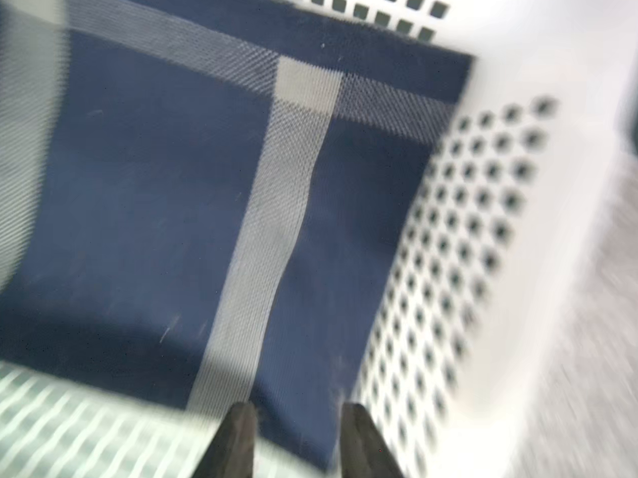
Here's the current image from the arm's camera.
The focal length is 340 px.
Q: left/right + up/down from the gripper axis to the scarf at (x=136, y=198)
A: left: 8.6 centimetres / up: 2.1 centimetres
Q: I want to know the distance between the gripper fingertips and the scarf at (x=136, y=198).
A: 14.5 centimetres
